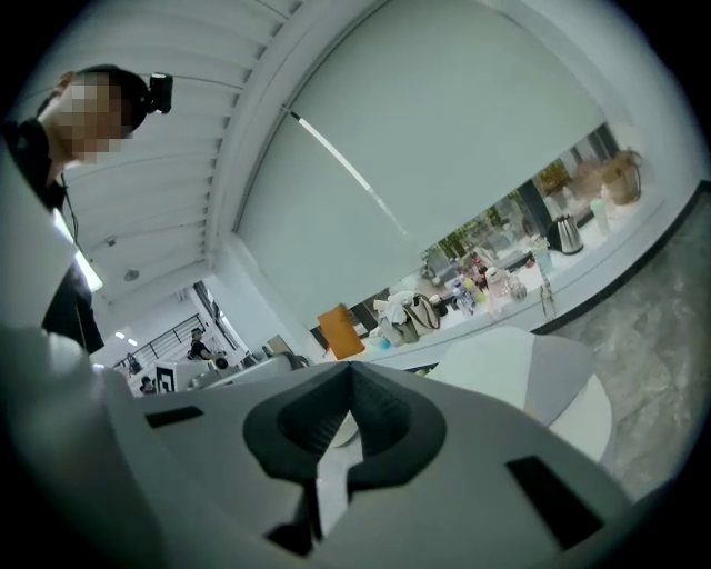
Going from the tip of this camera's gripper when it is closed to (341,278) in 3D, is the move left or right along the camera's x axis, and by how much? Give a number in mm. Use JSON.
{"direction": "left", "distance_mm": 123}

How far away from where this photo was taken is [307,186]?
4.919 ft

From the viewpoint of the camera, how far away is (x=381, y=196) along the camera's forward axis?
1.304 meters

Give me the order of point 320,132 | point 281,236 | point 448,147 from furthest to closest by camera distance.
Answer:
point 281,236
point 320,132
point 448,147

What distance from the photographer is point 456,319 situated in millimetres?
1166

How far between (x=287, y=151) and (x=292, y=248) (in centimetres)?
103.5

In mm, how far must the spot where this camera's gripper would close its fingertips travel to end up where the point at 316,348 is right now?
2102

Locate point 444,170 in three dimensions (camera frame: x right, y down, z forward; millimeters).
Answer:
(697, -861, 1070)

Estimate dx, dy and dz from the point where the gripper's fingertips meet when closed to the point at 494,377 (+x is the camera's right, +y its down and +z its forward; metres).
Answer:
(0.578, 0.340, 0.403)

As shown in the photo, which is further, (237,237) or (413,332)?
(237,237)

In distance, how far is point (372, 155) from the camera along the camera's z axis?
122.8cm

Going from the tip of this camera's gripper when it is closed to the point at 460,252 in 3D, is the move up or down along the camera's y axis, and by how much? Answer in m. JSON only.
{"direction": "up", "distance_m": 0.271}

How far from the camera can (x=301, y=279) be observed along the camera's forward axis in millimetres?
1801

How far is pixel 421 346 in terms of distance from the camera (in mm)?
1273

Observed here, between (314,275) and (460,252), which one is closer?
(460,252)

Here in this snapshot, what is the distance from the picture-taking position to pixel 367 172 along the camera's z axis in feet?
4.248

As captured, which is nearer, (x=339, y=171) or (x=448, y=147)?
(x=448, y=147)

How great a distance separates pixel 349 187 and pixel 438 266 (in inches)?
40.04

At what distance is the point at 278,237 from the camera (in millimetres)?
1835

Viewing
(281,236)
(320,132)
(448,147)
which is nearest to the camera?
(448,147)

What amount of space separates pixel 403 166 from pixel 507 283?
1.217 m

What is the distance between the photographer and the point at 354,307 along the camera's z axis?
1.603 meters

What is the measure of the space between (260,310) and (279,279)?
546 mm

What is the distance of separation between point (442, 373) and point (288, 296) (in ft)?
5.867

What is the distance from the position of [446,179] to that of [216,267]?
3.386m

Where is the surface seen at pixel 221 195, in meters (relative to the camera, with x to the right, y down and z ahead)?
(-1.562, -1.009, 1.520)

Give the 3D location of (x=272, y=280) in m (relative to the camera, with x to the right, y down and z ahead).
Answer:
(-1.065, -0.009, 2.031)
